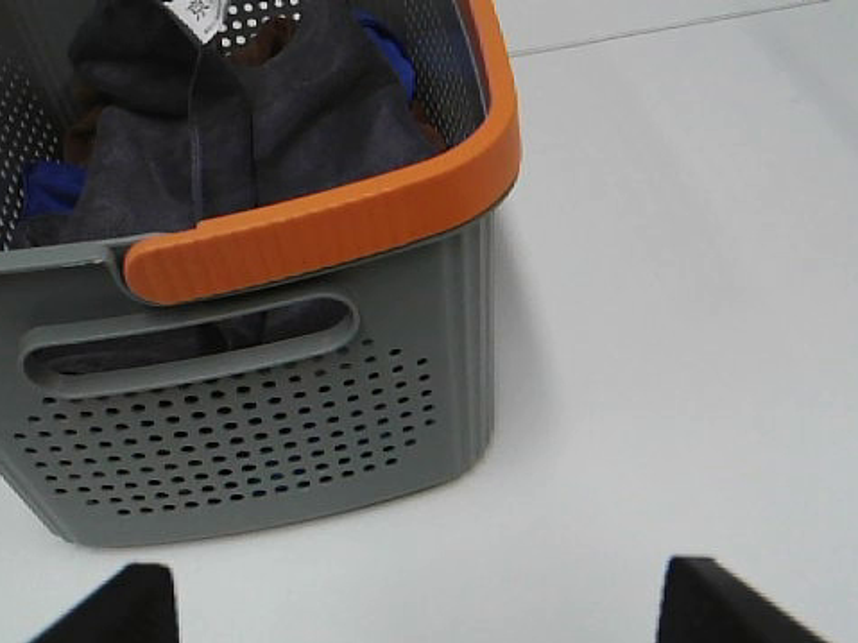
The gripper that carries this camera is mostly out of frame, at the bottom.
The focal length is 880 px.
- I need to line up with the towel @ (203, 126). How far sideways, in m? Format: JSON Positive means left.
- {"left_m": 0.112}
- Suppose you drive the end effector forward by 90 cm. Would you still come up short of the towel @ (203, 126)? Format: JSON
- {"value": false}
